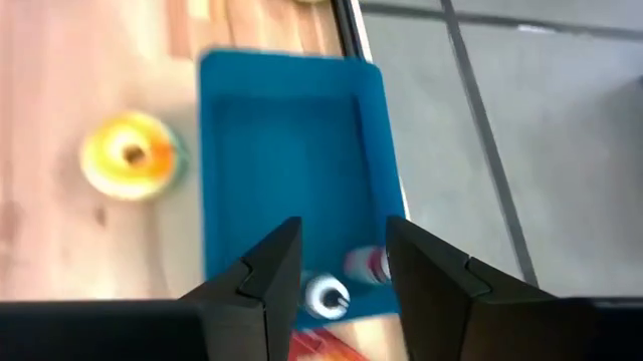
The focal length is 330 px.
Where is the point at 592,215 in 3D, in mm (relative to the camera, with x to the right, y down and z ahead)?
(1424, 184, 1687)

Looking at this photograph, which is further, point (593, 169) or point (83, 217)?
point (593, 169)

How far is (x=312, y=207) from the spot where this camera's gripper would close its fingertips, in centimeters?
25.0

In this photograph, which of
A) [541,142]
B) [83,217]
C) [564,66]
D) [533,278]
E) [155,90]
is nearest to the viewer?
[83,217]

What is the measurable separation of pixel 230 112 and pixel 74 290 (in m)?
0.22

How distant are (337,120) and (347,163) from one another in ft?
0.18

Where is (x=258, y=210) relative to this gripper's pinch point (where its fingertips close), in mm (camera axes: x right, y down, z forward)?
(-74, 13, 232)

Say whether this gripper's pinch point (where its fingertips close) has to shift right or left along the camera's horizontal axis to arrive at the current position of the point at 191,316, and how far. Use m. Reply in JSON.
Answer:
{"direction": "left", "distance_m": 0.024}

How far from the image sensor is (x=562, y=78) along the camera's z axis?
1888mm

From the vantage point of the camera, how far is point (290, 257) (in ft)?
0.26

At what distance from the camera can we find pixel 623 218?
5.727ft

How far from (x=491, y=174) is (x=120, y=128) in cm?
162.2

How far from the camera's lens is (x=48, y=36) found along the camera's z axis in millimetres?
321

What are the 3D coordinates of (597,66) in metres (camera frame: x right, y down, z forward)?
(1.730, -0.705, 2.013)

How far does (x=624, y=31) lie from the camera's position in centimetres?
219.2

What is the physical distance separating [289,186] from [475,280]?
299mm

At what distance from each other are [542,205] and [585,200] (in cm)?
30.7

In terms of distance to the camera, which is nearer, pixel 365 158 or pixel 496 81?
pixel 365 158

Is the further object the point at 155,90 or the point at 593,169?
the point at 593,169

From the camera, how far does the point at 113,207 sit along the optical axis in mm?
302

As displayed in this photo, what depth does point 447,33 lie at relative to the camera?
67.59 inches

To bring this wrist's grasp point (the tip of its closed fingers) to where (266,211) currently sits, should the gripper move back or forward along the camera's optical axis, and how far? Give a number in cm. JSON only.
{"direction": "forward", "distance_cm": 23.4}

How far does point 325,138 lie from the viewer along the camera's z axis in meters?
0.38

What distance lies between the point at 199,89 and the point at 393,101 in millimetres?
1313

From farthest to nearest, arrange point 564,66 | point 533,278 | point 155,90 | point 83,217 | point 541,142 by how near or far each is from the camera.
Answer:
point 564,66 > point 541,142 > point 533,278 > point 155,90 > point 83,217

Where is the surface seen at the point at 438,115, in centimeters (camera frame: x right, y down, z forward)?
(56.9, -30.6, 155.8)

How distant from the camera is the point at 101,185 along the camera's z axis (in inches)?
11.20
